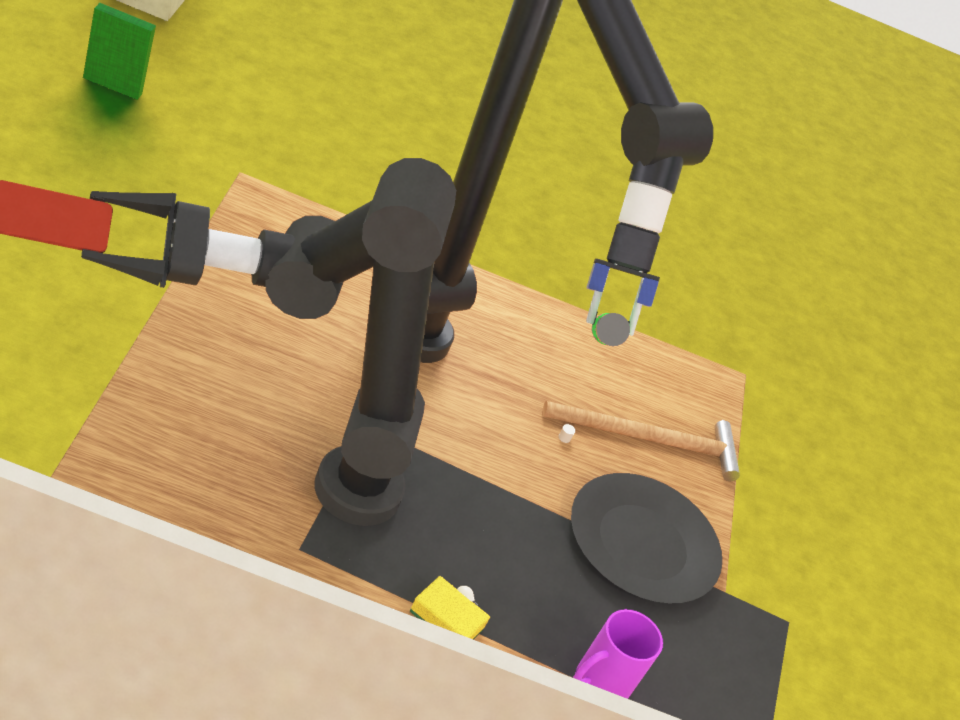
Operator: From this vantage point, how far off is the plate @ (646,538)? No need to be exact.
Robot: Its depth is about 2.2 meters.
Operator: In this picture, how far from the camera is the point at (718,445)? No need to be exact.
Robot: 2.3 meters, roughly.
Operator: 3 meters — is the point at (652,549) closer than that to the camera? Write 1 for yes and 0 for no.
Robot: 1
